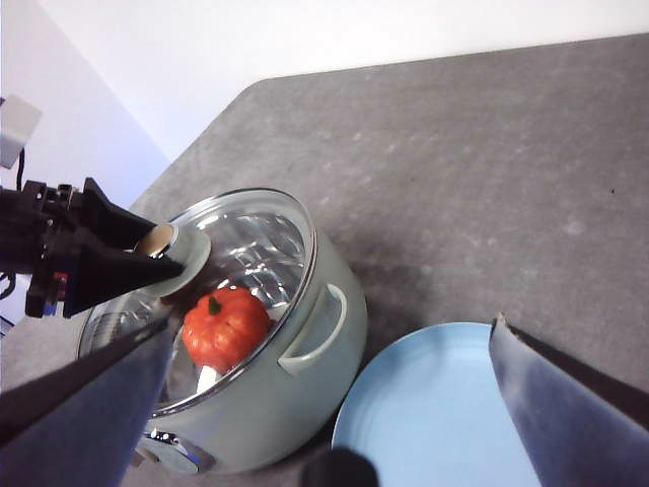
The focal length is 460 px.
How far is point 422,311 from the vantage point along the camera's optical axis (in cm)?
45.2

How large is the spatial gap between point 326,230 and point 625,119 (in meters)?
0.36

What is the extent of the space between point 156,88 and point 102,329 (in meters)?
1.08

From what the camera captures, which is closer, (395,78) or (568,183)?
(568,183)

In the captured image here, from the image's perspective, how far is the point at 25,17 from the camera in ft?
3.92

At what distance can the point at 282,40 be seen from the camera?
3.068 feet

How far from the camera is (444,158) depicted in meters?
0.59

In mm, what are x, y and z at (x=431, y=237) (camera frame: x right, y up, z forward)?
(111, 5, 511)

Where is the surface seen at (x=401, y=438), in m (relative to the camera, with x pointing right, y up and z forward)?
(0.056, -0.162, 0.377)

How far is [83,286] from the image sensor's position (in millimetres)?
353

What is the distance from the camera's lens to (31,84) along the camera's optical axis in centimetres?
124.3

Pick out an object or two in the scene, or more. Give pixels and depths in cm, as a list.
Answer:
- pumpkin (224, 326): 40.9 cm

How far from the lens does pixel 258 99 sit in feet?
3.26

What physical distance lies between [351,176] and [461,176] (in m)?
0.17

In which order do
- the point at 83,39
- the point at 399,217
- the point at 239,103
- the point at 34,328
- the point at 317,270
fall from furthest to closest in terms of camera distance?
the point at 83,39 → the point at 239,103 → the point at 34,328 → the point at 399,217 → the point at 317,270

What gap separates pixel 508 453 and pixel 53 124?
55.84 inches

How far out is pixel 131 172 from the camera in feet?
4.89

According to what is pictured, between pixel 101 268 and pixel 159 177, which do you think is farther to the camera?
pixel 159 177
